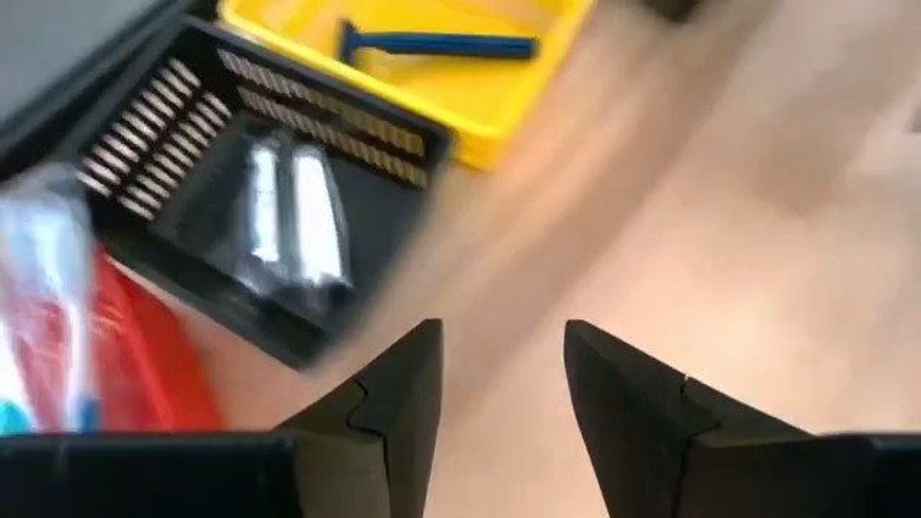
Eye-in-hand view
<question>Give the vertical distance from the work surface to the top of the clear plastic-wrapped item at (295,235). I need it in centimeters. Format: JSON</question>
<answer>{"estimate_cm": 1.7}</answer>
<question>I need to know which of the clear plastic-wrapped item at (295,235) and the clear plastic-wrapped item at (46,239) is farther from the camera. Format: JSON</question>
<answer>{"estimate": "clear plastic-wrapped item at (295,235)"}</answer>
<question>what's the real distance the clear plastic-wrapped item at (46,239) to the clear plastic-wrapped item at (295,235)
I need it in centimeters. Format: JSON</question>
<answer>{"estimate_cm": 9.1}</answer>
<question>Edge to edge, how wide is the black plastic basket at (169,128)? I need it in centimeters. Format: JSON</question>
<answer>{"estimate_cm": 11.0}</answer>
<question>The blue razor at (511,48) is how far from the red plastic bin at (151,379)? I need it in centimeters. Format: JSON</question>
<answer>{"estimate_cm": 22.8}</answer>
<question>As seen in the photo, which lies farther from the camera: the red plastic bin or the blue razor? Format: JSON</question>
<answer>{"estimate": "blue razor"}</answer>
